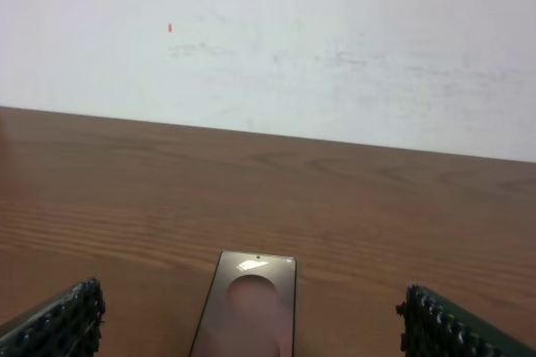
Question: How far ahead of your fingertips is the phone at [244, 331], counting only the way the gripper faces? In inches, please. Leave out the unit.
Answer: 4.8

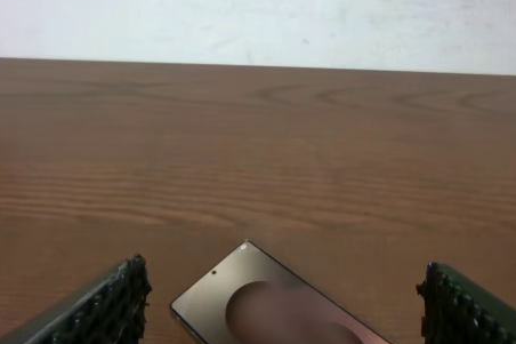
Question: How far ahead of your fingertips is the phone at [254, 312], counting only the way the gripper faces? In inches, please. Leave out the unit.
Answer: 4.1

